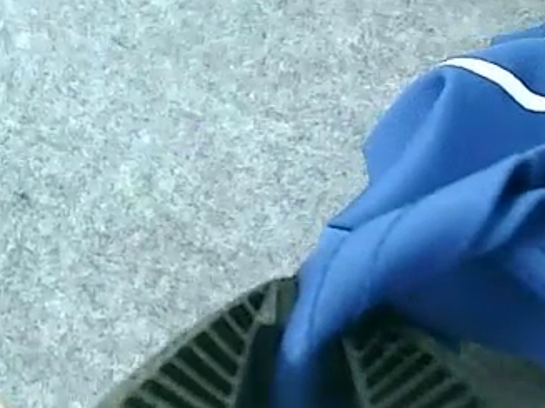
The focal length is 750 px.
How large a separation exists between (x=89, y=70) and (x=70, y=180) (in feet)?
0.169

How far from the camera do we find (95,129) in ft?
1.126

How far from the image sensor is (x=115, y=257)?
1.059 ft

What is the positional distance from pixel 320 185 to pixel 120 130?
0.101 meters

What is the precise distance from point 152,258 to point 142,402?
21.5 cm

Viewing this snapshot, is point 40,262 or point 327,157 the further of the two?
point 40,262

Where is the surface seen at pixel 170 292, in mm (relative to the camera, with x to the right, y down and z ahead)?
(-40, 35, 307)

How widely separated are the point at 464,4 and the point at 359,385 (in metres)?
0.205

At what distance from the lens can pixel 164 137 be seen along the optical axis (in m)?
0.325

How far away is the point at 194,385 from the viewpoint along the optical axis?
10.6 centimetres

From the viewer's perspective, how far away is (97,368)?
314 mm

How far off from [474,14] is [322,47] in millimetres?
62

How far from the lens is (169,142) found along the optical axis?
1.061ft

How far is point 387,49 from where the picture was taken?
0.937 ft

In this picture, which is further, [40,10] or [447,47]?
[40,10]

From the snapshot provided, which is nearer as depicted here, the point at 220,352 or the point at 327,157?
the point at 220,352

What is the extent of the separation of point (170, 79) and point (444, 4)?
0.122 meters

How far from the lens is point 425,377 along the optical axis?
10.6cm

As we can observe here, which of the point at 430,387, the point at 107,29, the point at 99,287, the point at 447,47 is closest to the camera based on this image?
the point at 430,387

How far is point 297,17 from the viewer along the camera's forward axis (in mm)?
308

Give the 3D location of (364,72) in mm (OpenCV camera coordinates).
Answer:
(35, -51, 288)

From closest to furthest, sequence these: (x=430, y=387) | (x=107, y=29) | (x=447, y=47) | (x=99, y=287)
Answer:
(x=430, y=387), (x=447, y=47), (x=99, y=287), (x=107, y=29)

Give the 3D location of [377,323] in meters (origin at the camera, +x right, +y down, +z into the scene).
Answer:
(0.017, 0.019, 0.121)
